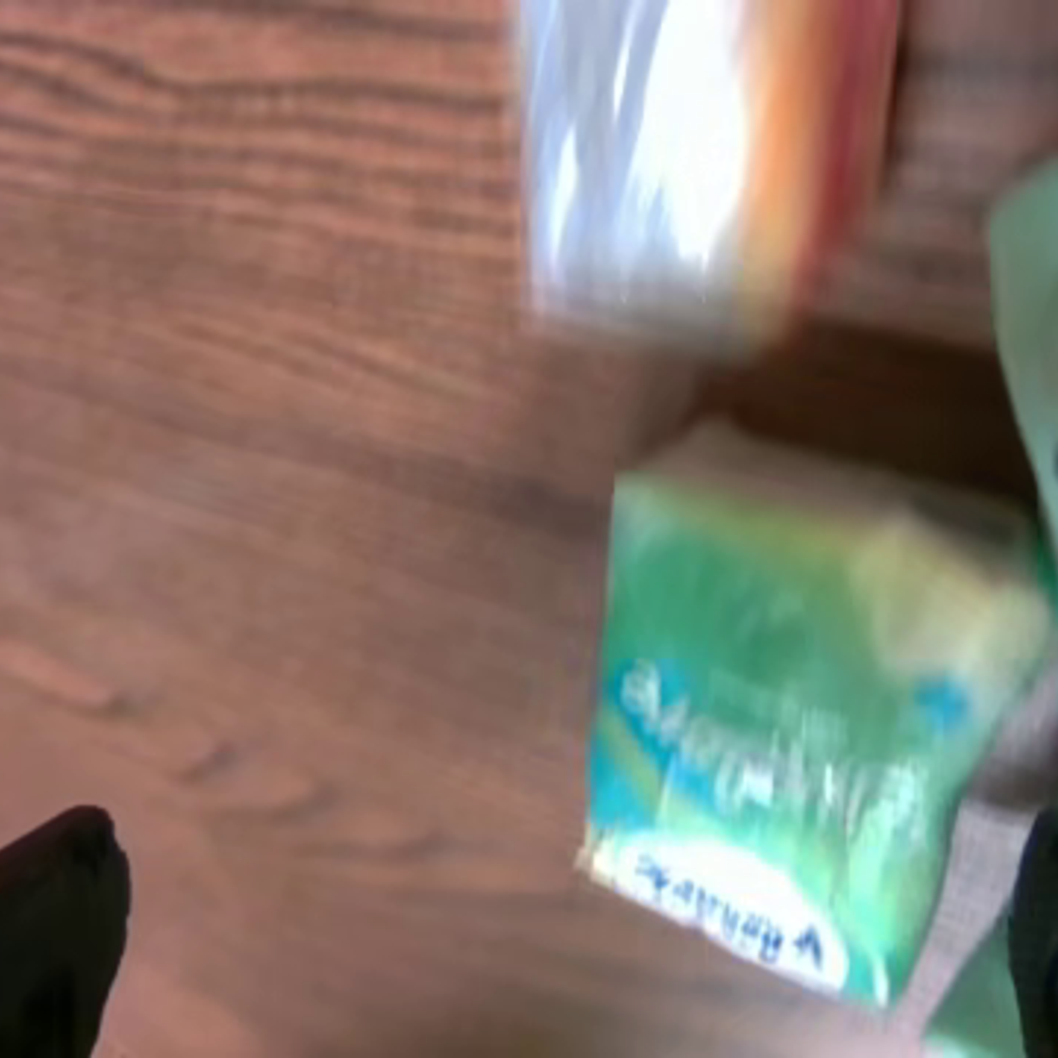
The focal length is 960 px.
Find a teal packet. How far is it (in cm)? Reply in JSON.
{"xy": [830, 621], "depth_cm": 11.3}
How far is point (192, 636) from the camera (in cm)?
22.7
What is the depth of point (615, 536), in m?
0.13
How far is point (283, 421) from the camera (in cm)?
18.3
